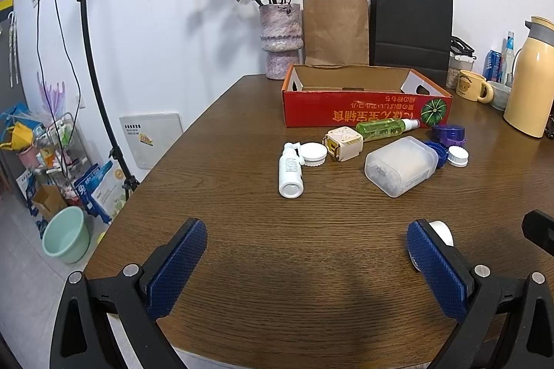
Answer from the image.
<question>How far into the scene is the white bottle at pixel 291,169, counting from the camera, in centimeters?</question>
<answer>Approximately 28.2 cm</answer>
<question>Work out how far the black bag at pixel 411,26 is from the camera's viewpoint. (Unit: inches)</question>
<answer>Approximately 22.9 in</answer>
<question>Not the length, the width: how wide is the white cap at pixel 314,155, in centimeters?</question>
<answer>Approximately 3.8 cm</answer>
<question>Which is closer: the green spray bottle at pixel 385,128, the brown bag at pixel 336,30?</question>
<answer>The green spray bottle</answer>
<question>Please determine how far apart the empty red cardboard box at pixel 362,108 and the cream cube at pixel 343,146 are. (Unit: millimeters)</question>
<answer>Approximately 116 mm</answer>
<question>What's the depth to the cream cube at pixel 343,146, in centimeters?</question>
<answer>Approximately 32.4 cm</answer>
